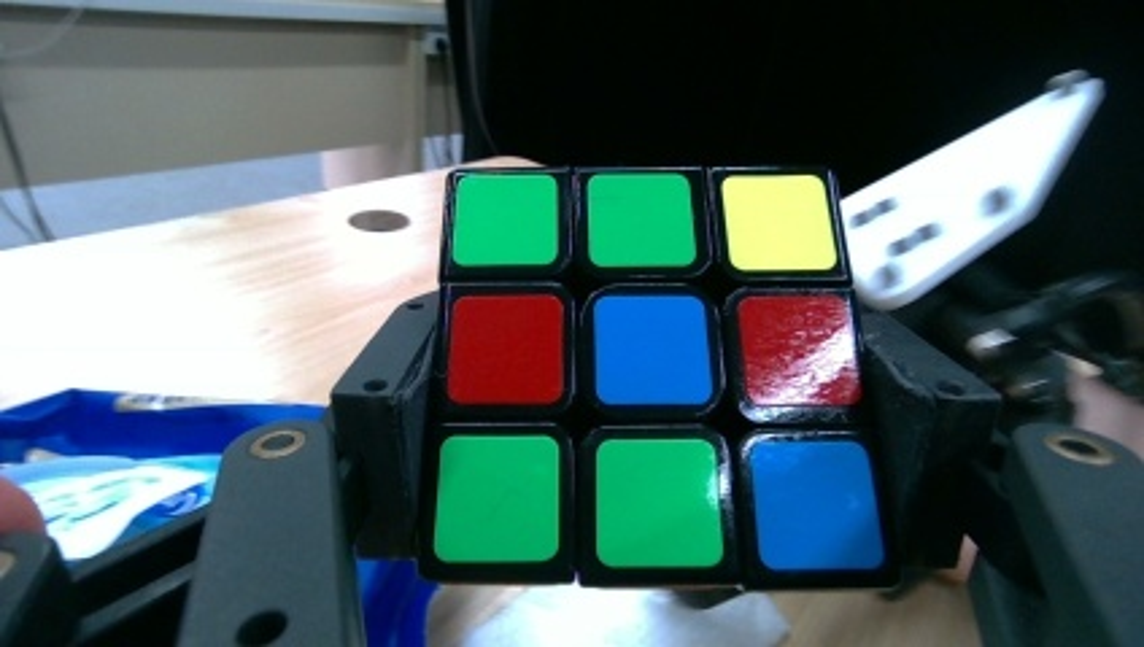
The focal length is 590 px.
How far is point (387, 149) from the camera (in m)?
1.853
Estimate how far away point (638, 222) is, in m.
0.092
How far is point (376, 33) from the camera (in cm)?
166.2
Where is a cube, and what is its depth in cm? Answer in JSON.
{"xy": [651, 370], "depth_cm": 8.2}
